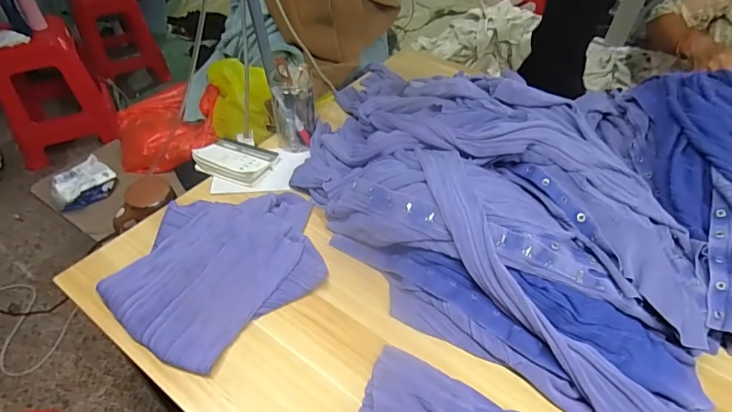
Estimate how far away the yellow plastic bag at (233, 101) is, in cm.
108.4
